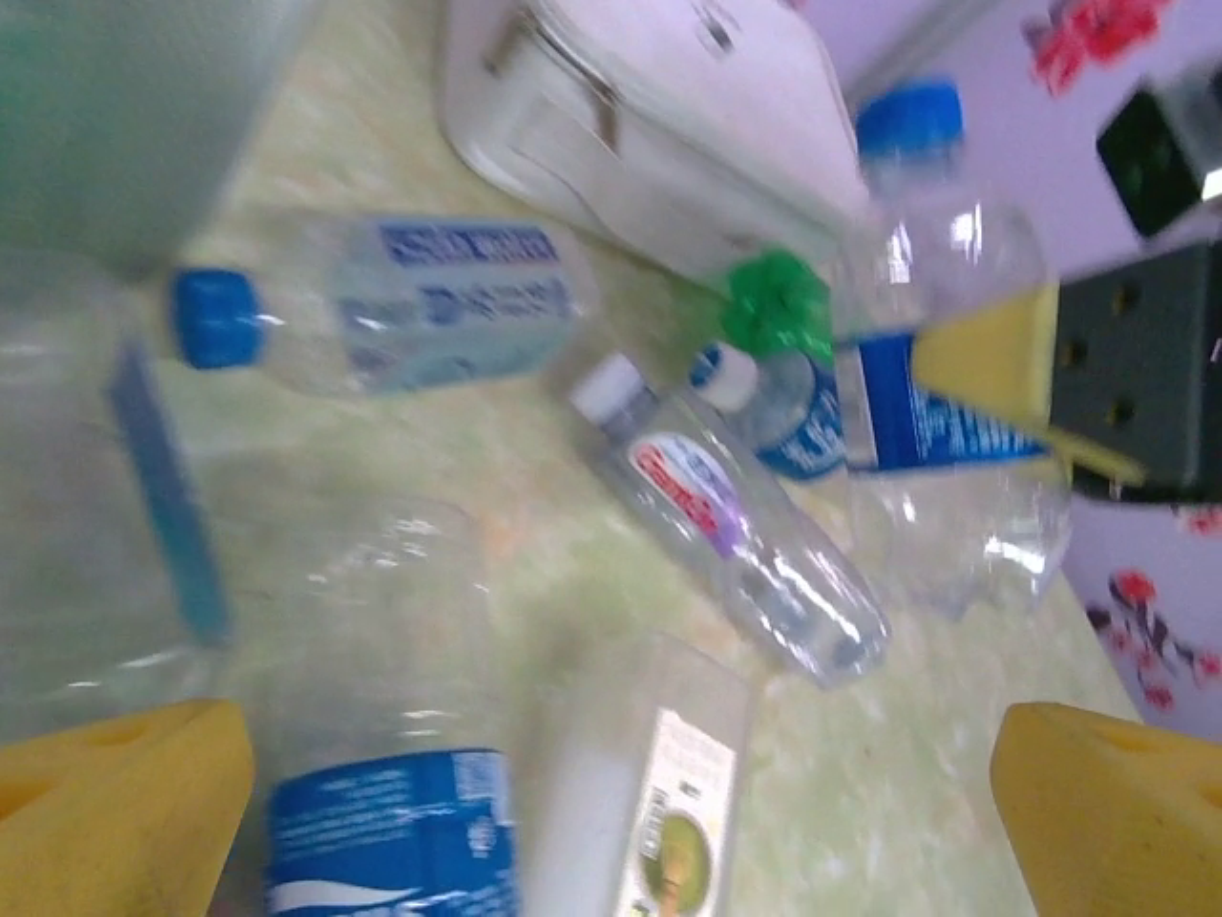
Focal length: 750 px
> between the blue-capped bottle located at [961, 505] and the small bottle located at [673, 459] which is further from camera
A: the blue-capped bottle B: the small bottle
B
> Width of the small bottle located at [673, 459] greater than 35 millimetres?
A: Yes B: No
A
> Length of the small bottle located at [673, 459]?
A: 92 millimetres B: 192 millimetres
B
